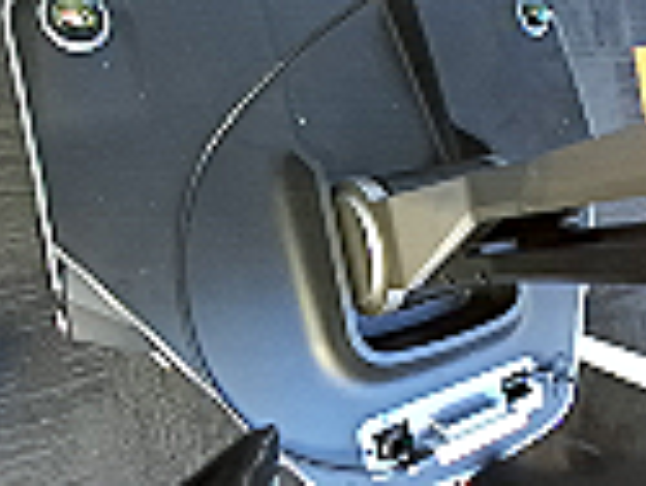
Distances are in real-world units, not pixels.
**Report the point-to-point distance between point x=447, y=204 and point x=338, y=137.**
0.227 metres

**What's the distance between point x=354, y=121 and point x=198, y=230?**
0.220 metres

**Does point x=354, y=121 lie farther from the camera than point x=198, y=230? Reply YES or NO.**
YES

**Depth estimate for point x=447, y=204, please.**
0.308 metres

**what is distance of point x=245, y=131 to the camera**
0.442 metres

**Does point x=105, y=126 lie farther from the camera than point x=529, y=230? Reply YES or NO.**
YES

**Give the 3D distance separating point x=529, y=230 and point x=105, y=126.**
0.350 metres

